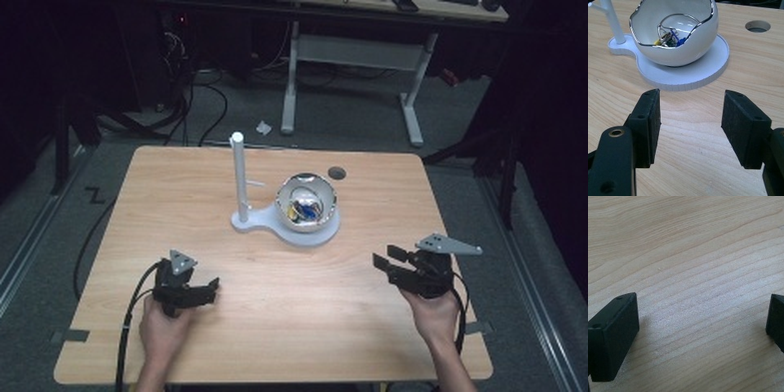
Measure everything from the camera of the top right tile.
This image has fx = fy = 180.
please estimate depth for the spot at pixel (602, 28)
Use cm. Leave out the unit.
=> 45.2
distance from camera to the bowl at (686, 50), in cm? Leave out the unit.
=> 24.4
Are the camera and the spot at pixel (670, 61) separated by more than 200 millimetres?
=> yes
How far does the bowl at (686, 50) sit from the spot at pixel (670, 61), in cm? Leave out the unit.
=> 3.2
